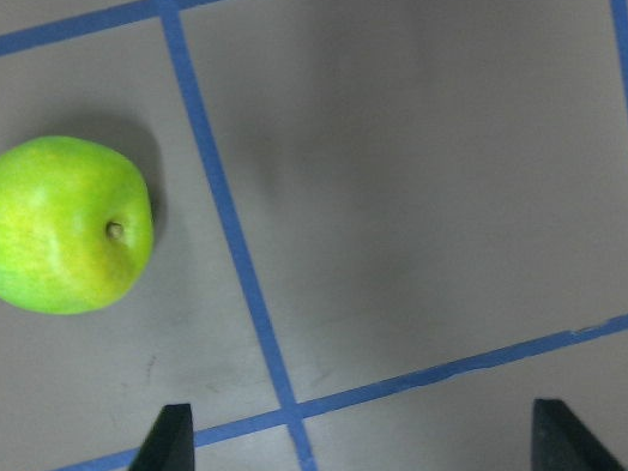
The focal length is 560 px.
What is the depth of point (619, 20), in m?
0.30
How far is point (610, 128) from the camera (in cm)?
31.4
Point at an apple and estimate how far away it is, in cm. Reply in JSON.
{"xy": [54, 223], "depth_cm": 23.6}
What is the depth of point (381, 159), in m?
0.31
